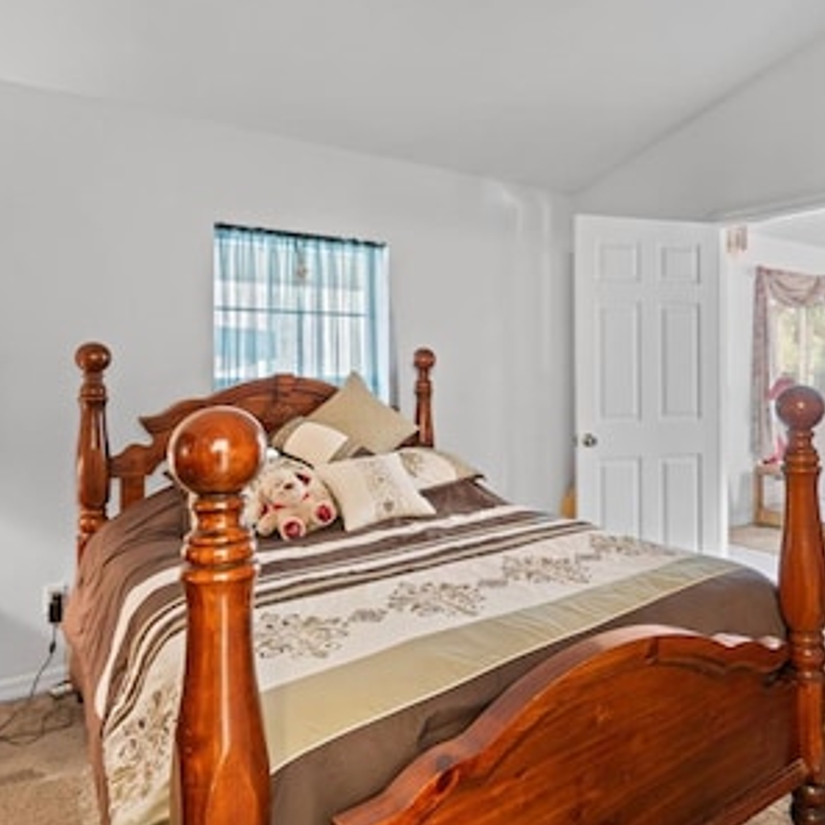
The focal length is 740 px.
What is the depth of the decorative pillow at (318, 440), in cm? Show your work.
Edge pixels: (283, 427), (355, 456)
Physical span ≈ 30.3 cm
Span in pixels = sqrt((355 - 283)^2 + (456 - 427)^2) = 78 px
Distance = focal length * physical span / span in pixels = 740 * 30.3 / 78 = 287.5 cm
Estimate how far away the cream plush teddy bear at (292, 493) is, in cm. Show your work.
Edge pixels: (246, 508), (337, 508)
Physical span ≈ 29.9 cm
Span in pixels = 337 - 246 = 91 px
Distance = focal length * physical span / span in pixels = 740 * 29.9 / 91 = 243.1 cm
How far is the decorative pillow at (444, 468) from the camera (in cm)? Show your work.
Edge pixels: (396, 454), (482, 477)
Physical span ≈ 35.0 cm
Span in pixels = sqrt((482 - 396)^2 + (477 - 454)^2) = 89 px
Distance = focal length * physical span / span in pixels = 740 * 35.0 / 89 = 291.0 cm
